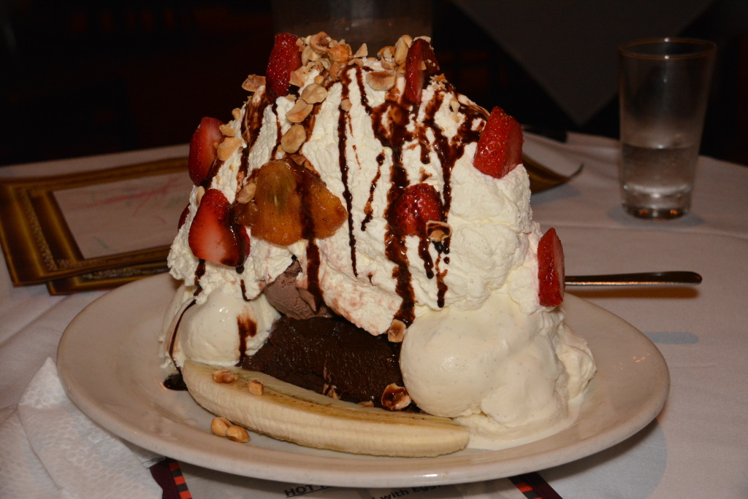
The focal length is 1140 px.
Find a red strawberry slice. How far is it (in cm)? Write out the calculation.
Position in the image: (551, 270)
Endpoints: (550, 228), (551, 306)
Size in the image = √((551 - 550)² + (306 - 228)²) = 78 px
Actual size ≈ 4.0 cm
Distance from the camera = focal length · actual size / size in the image = 1140 · 4.0 / 78 = 58.5 cm
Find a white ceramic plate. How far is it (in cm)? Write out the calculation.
Position in the image: (182, 427)
Endpoints: (66, 386), (649, 417)
Size in the image = √((649 - 66)² + (417 - 386)²) = 584 px
Actual size ≈ 29.9 cm
Distance from the camera = focal length · actual size / size in the image = 1140 · 29.9 / 584 = 58.4 cm
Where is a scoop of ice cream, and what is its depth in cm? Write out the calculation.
Position in the image: (494, 369)
Endpoints: (400, 359), (589, 378)
Size in the image = √((589 - 400)² + (378 - 359)²) = 190 px
Actual size ≈ 9.7 cm
Distance from the camera = focal length · actual size / size in the image = 1140 · 9.7 / 190 = 58.2 cm
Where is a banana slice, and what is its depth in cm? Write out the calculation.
Position in the image: (321, 416)
Endpoints: (184, 380), (462, 447)
Size in the image = √((462 - 184)² + (447 - 380)²) = 286 px
Actual size ≈ 14.6 cm
Distance from the camera = focal length · actual size / size in the image = 1140 · 14.6 / 286 = 58.2 cm
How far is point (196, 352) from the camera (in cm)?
64.1
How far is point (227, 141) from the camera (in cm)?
64.2
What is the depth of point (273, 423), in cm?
58.3
